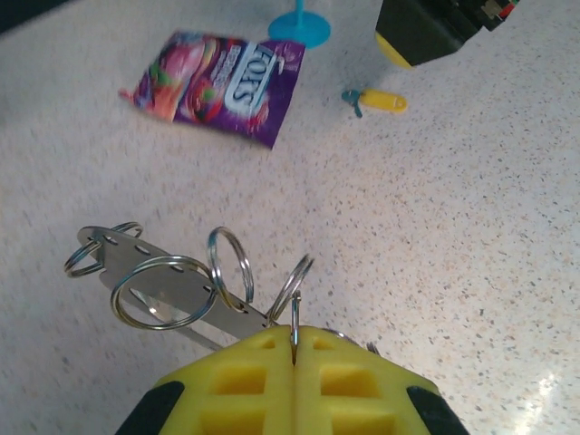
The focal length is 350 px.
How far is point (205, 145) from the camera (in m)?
0.34
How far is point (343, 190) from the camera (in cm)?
31.1
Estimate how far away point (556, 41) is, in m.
0.40
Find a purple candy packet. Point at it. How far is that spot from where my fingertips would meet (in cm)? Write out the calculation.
Where the fingertips would meet: pixel (294, 346), depth ≈ 9.3 cm
Purple candy packet: pixel (227, 83), depth ≈ 33.7 cm
Ahead = object depth − fingertip depth = 33.7 − 9.3 = 24.4 cm
Right of the fingertips ≈ -6.2 cm
Down from the fingertips ≈ -16.2 cm
Distance = √(ahead² + right² + down²) = √(24.4² + (-6.2)² + (-16.2)²) = 29.9 cm
